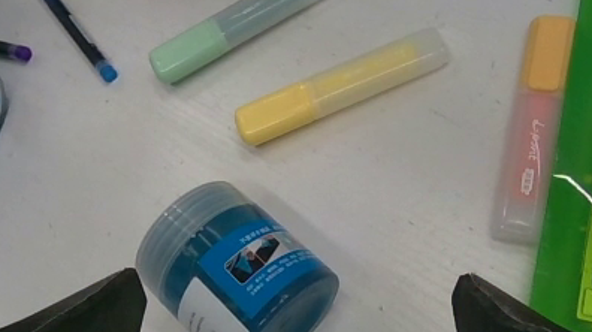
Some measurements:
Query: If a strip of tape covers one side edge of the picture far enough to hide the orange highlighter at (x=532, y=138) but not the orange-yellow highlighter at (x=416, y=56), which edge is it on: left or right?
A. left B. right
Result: B
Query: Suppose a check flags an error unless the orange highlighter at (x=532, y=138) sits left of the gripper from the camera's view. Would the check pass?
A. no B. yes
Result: A
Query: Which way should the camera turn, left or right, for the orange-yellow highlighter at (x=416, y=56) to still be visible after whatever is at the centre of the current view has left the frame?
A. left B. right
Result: B
